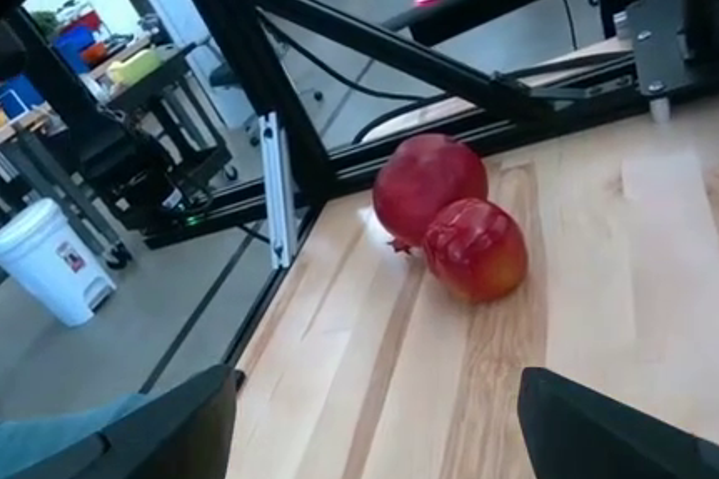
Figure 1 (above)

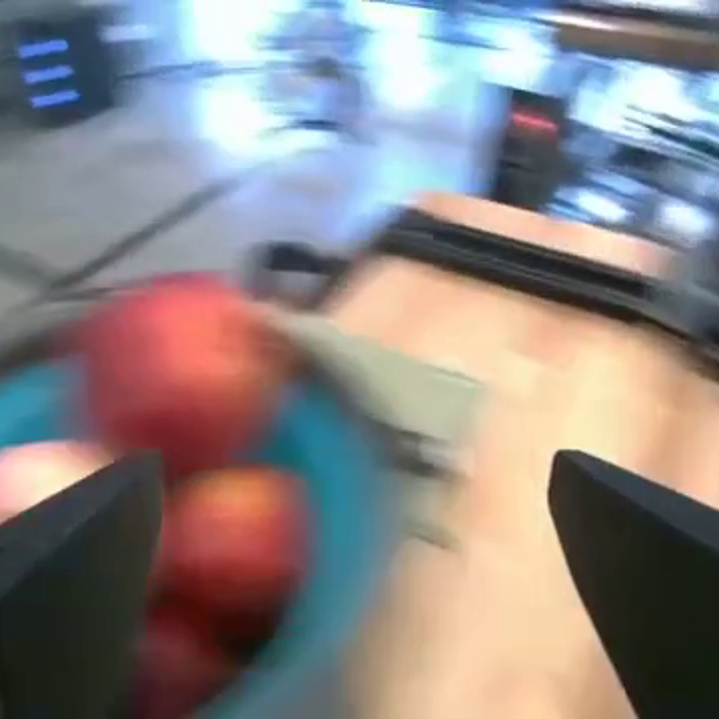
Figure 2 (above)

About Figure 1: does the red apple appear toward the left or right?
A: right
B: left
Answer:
A: right
